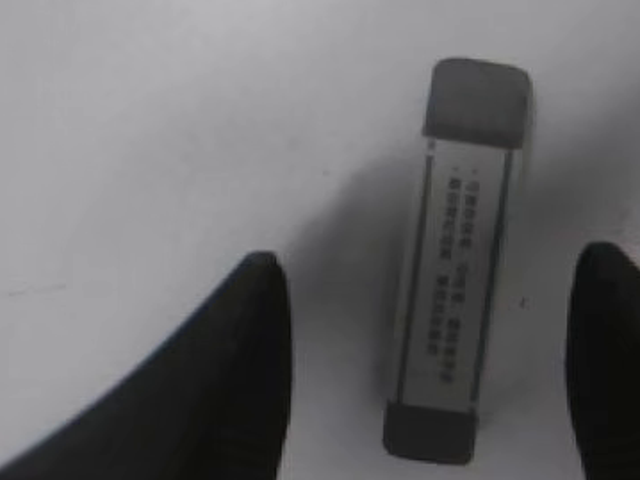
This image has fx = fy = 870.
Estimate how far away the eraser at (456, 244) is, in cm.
14.4
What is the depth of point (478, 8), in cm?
13.2
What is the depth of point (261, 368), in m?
0.103
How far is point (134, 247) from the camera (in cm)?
14.8
